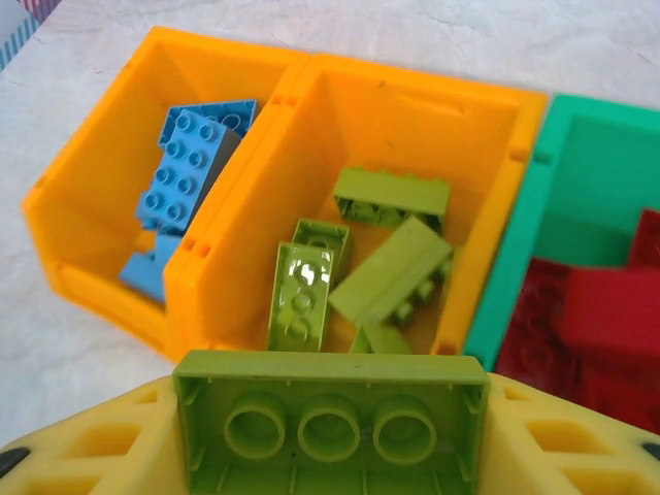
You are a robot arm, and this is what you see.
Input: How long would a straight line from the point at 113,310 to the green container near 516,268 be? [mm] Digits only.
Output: 212
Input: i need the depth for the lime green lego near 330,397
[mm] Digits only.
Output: 77
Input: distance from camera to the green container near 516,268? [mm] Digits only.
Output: 149
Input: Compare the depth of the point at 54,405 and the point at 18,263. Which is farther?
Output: point at 18,263
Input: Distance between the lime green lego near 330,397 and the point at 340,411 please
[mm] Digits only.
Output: 3
